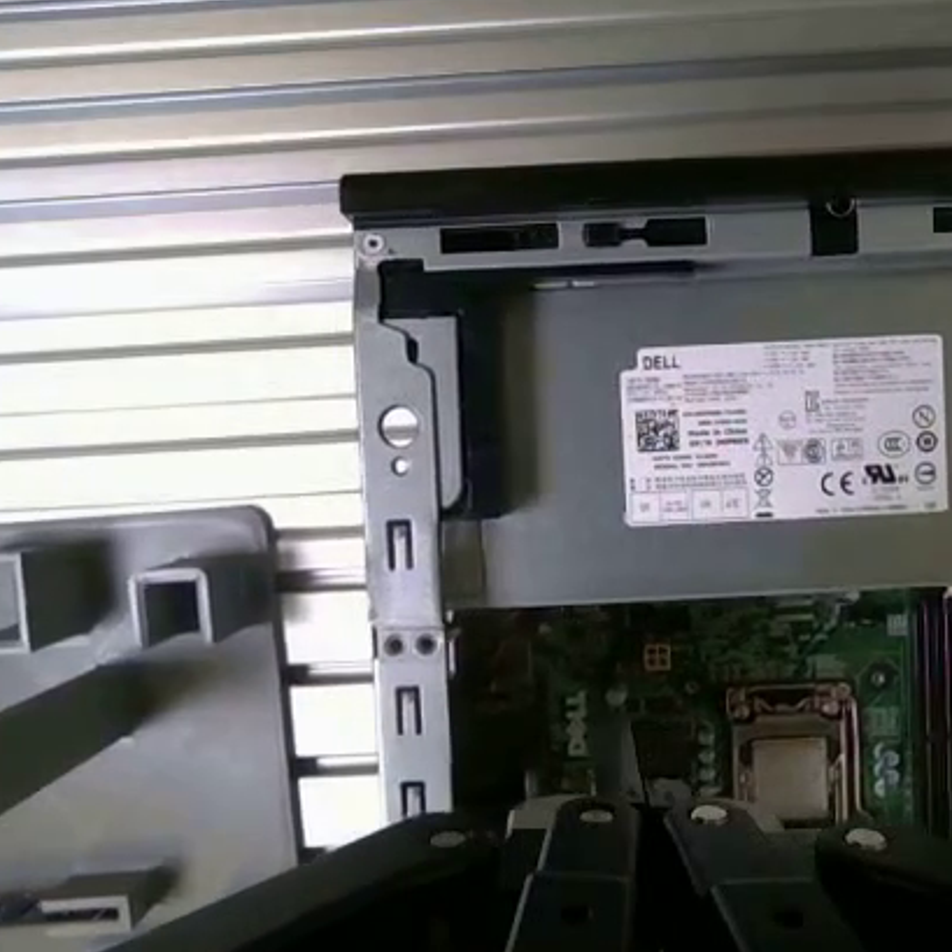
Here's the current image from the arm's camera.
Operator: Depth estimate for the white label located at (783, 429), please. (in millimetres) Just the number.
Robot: 221
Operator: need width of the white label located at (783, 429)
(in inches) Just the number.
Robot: 1.7
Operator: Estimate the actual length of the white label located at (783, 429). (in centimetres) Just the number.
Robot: 7.7
